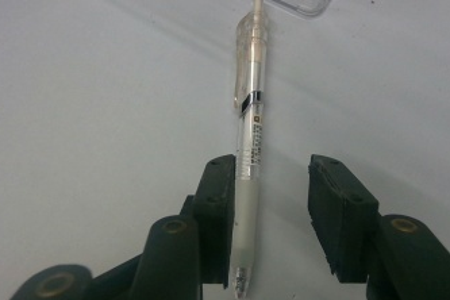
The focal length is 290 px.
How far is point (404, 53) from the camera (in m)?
0.141
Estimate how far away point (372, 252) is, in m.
0.073
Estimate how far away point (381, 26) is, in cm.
14.5
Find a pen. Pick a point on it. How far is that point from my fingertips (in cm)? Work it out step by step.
Where the fingertips would meet: pixel (270, 178), depth ≈ 11.2 cm
Pen: pixel (252, 135), depth ≈ 14.5 cm
Ahead = object depth - fingertip depth = 14.5 - 11.2 = 3.3 cm
Right of the fingertips ≈ -0.6 cm
Down from the fingertips ≈ -1.9 cm
Straight-line distance = √(ahead² + right² + down²) = √(3.3² + (-0.6)² + (-1.9)²) = 3.9 cm
